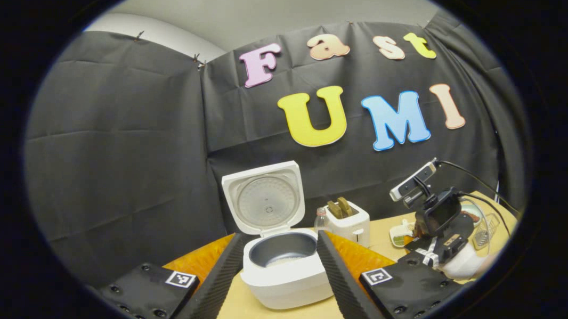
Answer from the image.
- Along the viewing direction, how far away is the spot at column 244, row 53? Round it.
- 99 cm
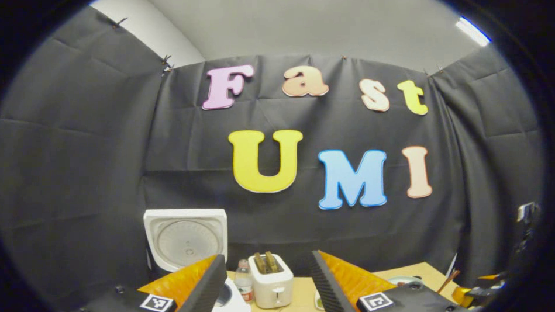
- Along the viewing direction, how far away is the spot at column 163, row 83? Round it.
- 104 cm
